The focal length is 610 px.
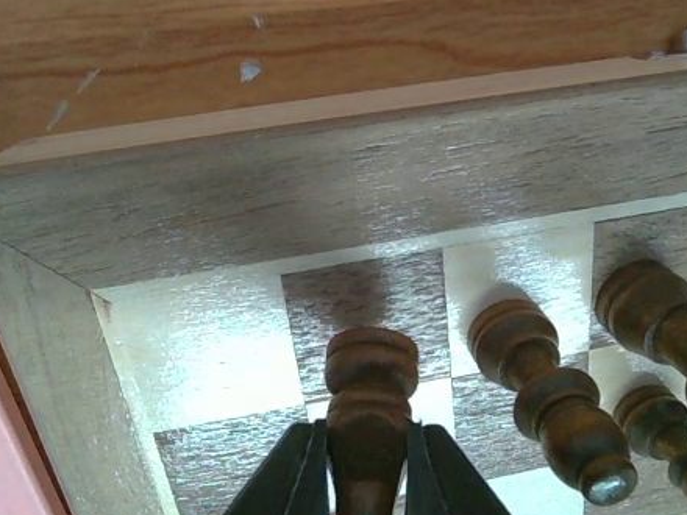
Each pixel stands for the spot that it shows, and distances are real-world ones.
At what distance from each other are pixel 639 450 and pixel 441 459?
7.7cm

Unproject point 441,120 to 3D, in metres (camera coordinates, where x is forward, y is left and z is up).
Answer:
(0.104, -0.017, 0.024)

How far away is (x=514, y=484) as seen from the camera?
14.1cm

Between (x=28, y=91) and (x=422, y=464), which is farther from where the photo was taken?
(x=28, y=91)

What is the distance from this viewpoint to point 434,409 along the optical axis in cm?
12.9

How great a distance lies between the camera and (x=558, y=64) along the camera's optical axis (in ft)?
0.418

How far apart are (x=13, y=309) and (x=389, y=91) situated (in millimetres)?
81

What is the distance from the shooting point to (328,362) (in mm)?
111

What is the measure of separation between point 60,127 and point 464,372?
0.095 meters

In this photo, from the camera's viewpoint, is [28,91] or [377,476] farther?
[28,91]

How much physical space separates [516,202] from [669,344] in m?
0.037

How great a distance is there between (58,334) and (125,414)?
0.067ft

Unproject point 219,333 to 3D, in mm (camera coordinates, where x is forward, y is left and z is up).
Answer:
(115, 23, -14)

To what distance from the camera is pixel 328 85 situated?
0.123 m

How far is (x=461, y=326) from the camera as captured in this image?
0.400 ft

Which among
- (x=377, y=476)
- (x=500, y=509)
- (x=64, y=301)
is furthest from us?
(x=64, y=301)

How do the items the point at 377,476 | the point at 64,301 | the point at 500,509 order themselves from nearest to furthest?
the point at 500,509 < the point at 377,476 < the point at 64,301

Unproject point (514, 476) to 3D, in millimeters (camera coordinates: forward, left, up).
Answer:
(140, -39, -50)

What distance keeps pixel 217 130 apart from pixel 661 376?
0.108 m

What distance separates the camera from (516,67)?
12.7 centimetres

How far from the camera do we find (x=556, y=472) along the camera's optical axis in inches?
3.63

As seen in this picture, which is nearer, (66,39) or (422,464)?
(422,464)

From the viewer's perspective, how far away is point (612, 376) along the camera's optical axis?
0.132m
